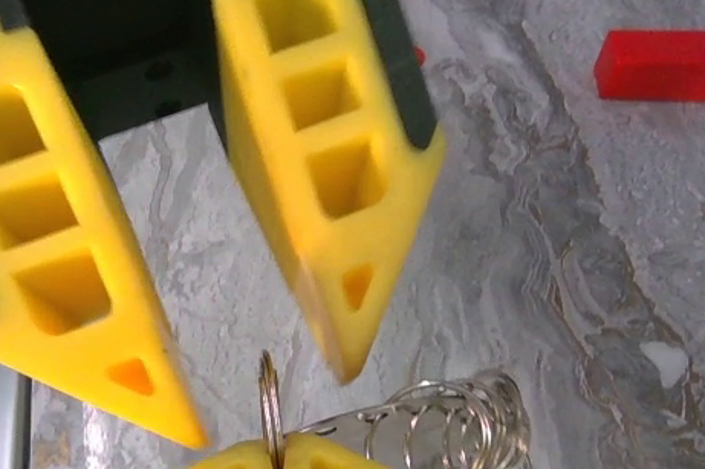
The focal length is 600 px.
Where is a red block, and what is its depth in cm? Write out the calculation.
Location: (641, 66)
Opposite edges: (663, 99), (664, 30)
Span in pixels = sqrt((664 - 663)^2 + (99 - 30)^2) = 69 px
Physical span ≈ 3.9 cm
Distance from the camera = focal length * physical span / span in pixels = 600 * 3.9 / 69 = 33.9 cm
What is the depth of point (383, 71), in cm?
8.7
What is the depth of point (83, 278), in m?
0.086
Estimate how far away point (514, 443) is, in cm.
25.1
